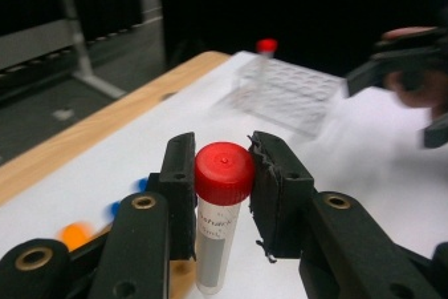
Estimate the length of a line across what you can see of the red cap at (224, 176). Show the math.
Actual size ≈ 2.2 cm
Opposite edges: (224, 142), (224, 205)
Size in the image = 205 - 142 = 63 px
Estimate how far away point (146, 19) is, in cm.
275.4
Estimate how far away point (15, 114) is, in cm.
160.9
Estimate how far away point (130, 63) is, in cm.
210.9
